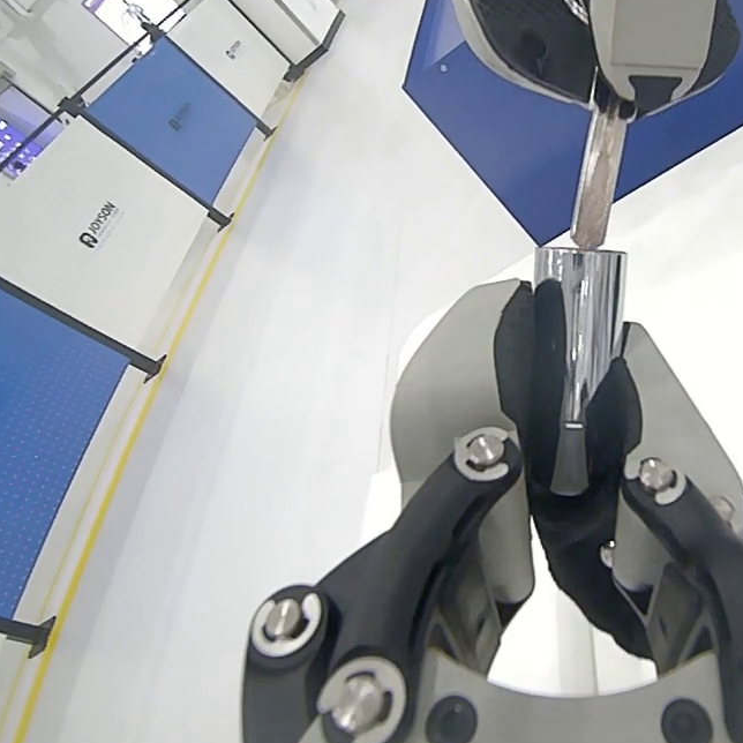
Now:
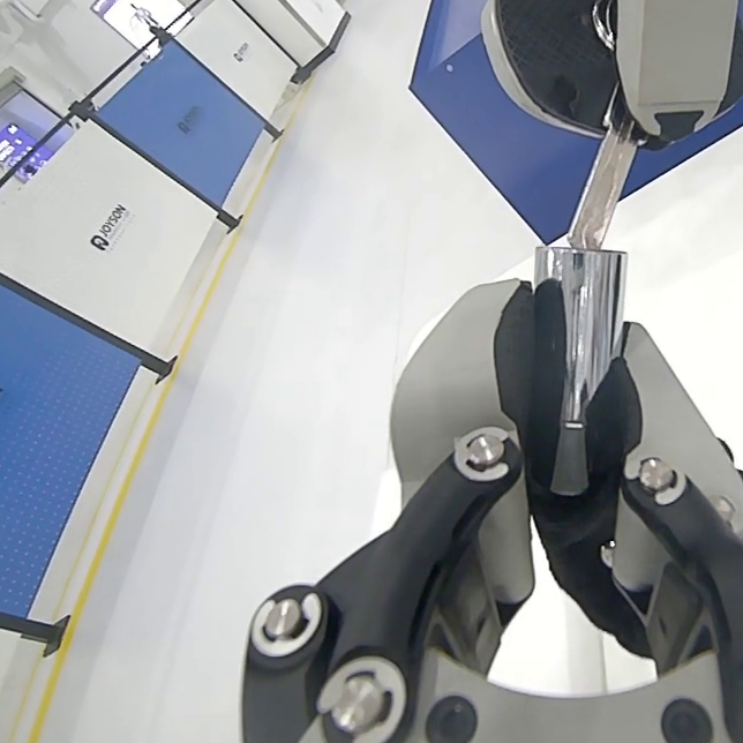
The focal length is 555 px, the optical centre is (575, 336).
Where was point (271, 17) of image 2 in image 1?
[264, 15]
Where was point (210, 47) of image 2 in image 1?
[202, 44]
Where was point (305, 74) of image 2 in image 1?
[297, 72]
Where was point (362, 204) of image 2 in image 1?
[355, 204]
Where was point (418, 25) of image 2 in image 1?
[412, 25]
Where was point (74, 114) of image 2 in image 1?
[64, 110]
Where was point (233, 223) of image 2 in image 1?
[224, 221]
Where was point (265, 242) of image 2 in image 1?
[257, 241]
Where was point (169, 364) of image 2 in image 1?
[157, 362]
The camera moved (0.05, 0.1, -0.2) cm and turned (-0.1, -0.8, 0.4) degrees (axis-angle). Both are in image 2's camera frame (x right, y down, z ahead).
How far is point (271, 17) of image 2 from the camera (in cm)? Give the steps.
In image 1: (264, 15)
Lens distortion: too large to triangulate
Estimated depth ≈ 537.3 cm
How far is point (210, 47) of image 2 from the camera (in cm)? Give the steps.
In image 1: (202, 44)
Lens distortion: too large to triangulate
Estimated depth ≈ 463.5 cm
